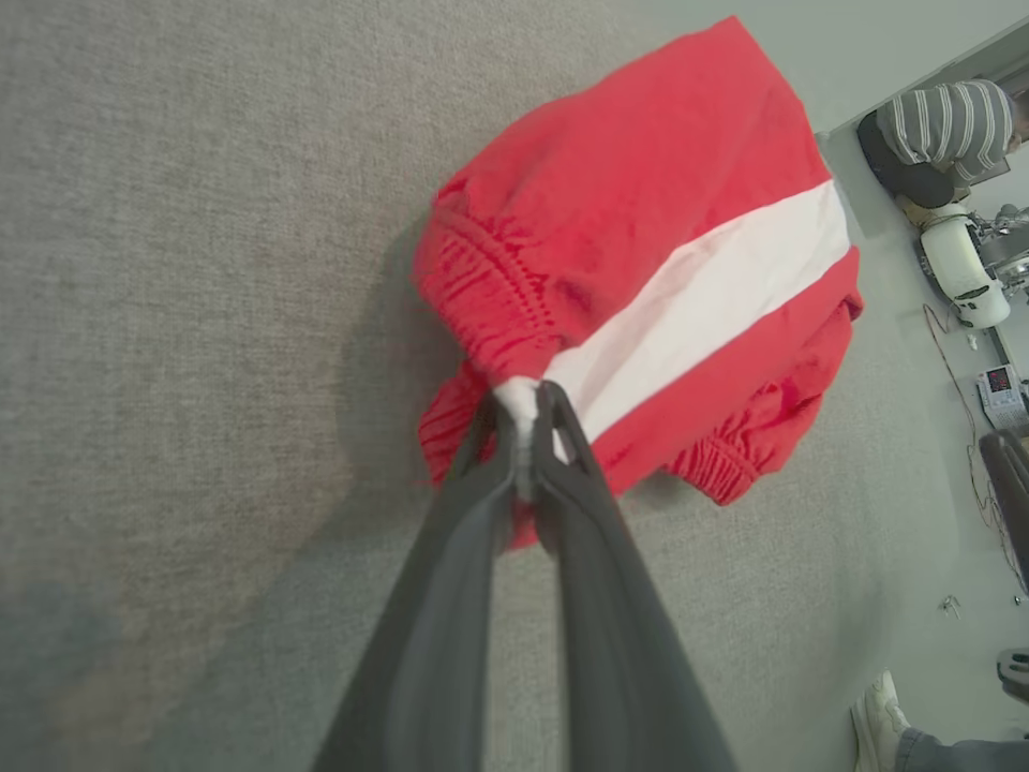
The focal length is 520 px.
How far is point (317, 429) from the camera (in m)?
0.118
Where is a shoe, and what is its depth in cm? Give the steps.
Pixel: (880, 722)
Endpoints: (853, 723), (905, 719)
Size in pixels = √((905 − 853)² + (723 − 719)²) = 52 px
Actual size ≈ 8.0 cm
Distance from the camera = focal length × actual size ÷ size in pixels = 520 × 8.0 ÷ 52 = 80.0 cm
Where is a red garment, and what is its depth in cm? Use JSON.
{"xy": [638, 258], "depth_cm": 12.9}
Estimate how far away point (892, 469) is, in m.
0.371
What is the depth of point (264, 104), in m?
0.129
